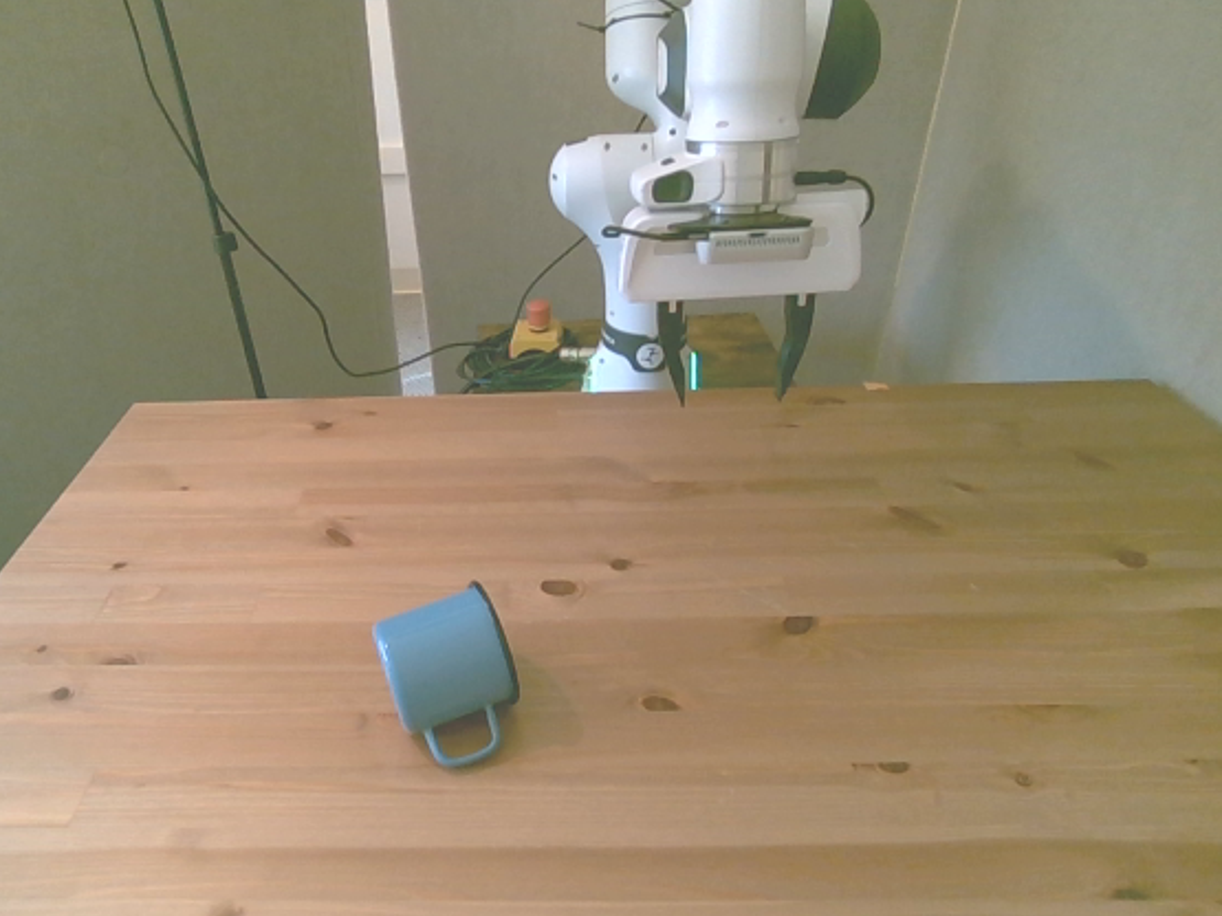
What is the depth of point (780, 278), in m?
0.707
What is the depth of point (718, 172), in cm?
65.1
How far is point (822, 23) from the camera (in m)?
0.686
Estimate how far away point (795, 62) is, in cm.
62.2
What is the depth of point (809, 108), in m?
0.722
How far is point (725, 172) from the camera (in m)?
0.651
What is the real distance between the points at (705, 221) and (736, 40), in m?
0.131
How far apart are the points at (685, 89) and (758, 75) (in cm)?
7.8
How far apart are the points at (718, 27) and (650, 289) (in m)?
0.196
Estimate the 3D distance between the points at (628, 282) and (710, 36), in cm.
18.8
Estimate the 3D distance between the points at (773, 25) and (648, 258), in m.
0.186
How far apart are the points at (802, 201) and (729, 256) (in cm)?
6.8
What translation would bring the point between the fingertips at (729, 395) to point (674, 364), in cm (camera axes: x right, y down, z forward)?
-5.3, -2.5, -2.4
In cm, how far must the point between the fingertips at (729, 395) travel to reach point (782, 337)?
6.8
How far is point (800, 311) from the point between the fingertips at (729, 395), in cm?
9.4
